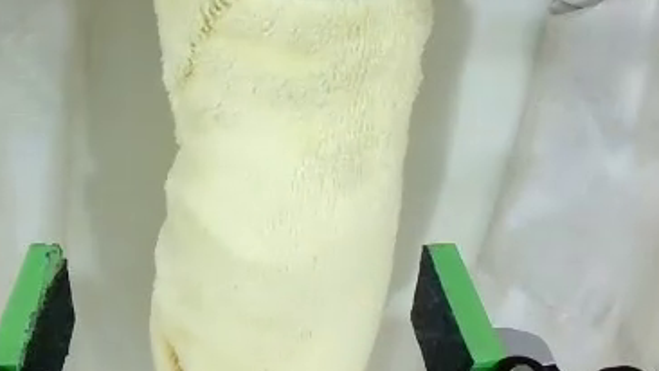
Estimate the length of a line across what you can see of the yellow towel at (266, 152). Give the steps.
Actual span ≈ 6.2 cm
Edges: (176, 146), (404, 163)
Apparent span = √((404 - 176)² + (163 - 146)²) = 229 px
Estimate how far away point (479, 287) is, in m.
0.27
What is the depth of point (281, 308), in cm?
18.2
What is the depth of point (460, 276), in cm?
13.3
